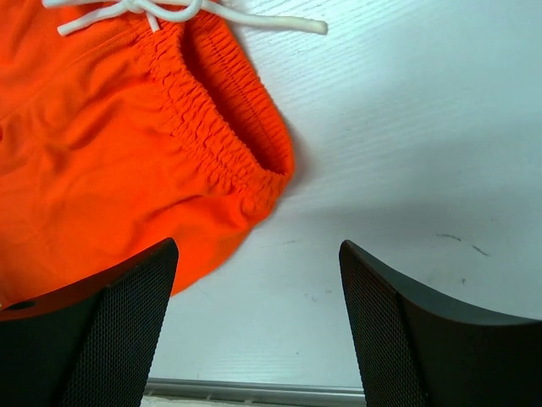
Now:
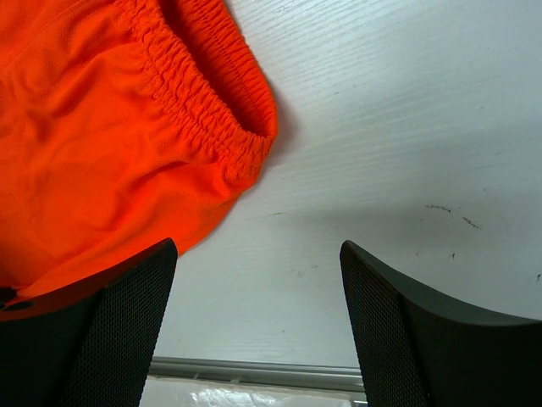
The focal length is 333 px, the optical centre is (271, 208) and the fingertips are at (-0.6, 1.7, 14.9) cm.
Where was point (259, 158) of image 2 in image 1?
[276, 193]
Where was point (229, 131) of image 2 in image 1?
[248, 169]
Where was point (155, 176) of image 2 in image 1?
[172, 207]
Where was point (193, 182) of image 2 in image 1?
[210, 214]
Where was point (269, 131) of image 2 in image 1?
[286, 167]
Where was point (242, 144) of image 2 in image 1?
[261, 181]
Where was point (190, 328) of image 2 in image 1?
[204, 350]
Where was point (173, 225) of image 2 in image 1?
[189, 253]
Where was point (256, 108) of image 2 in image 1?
[272, 144]
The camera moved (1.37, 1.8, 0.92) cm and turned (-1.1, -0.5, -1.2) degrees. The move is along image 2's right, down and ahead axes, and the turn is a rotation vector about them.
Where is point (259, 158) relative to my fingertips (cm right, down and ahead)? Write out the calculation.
Match in image 1: (276, 193)
Lens distortion: small
Corrected for the turn = (276, 193) rotated by (1.1, 0.5, 1.2) degrees = (279, 187)
Shift in y = 187 - 158 = 29 px
Pixels from centre = 187 - 208 = -21 px
Depth = (focal length * move down - pixels from centre * move ahead) / shift = (333 * 1.8 - (-21) * 0.92) / 29 = (599.4 - (-19.32)) / 29 = 618.72 / 29 = 21.3 cm
Right of the camera = (x - centre x) * depth / focal length = (259 - 271) * 21.3 / 333 = -0.8 cm
Down from the camera = (y - centre y) * depth / focal length = (158 - 208) * 21.3 / 333 = -3.2 cm
From the fingertips = (right, down, depth) - fingertips = (-0.8, -3.2, 21.3) - (-0.6, 1.7, 14.9) = (-0.2, -4.9, 6.4) cm
If I closed now, would that point be between the fingertips? no
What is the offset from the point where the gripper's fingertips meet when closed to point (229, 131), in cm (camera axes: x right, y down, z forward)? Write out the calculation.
Match in image 1: (248, 169)
Lens distortion: small
Corrected for the turn = (248, 169) rotated by (1.1, 0.5, 1.2) degrees = (252, 162)
Shift in y = 162 - 131 = 31 px
Pixels from centre = 162 - 208 = -46 px
Depth = (focal length * move down - pixels from centre * move ahead) / shift = (333 * 1.8 - (-46) * 0.92) / 31 = (599.4 - (-42.32)) / 31 = 641.72 / 31 = 20.7 cm
Right of the camera = (x - centre x) * depth / focal length = (229 - 271) * 20.7 / 333 = -2.6 cm
Down from the camera = (y - centre y) * depth / focal length = (131 - 208) * 20.7 / 333 = -4.8 cm
From the fingertips = (right, down, depth) - fingertips = (-2.6, -4.8, 20.7) - (-0.6, 1.7, 14.9) = (-2.0, -6.5, 5.8) cm
If I closed now, would that point be between the fingertips? no
